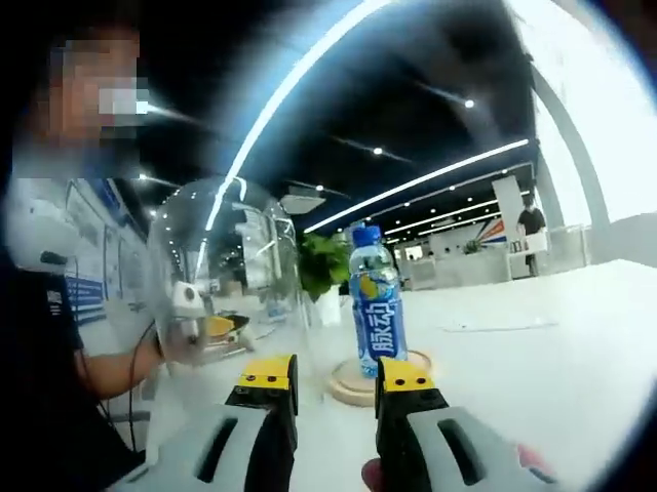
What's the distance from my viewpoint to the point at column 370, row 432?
0.16 meters

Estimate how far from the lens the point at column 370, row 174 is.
3.78 meters

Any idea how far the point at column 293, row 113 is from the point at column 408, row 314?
2.56 meters

